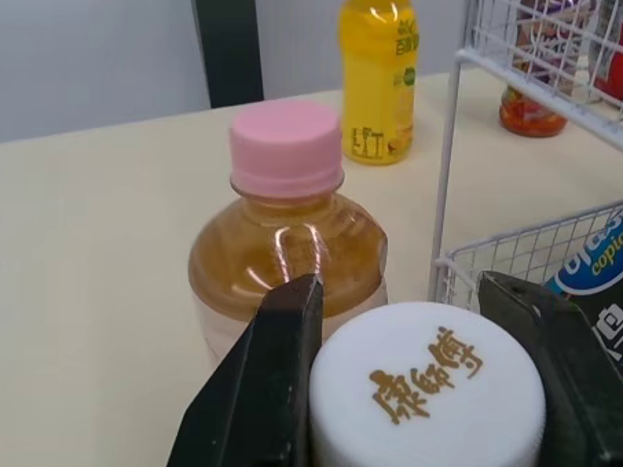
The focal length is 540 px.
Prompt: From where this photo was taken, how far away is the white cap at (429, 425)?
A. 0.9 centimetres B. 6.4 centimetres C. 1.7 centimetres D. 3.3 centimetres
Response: B

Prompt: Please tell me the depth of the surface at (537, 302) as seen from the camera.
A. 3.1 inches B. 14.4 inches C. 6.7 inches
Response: A

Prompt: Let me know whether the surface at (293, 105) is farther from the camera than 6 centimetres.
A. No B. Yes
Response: B

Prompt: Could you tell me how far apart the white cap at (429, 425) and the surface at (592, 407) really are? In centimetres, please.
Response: 1.9 centimetres.

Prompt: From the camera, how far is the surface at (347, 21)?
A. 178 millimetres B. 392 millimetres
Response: B

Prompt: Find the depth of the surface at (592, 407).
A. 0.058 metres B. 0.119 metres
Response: A

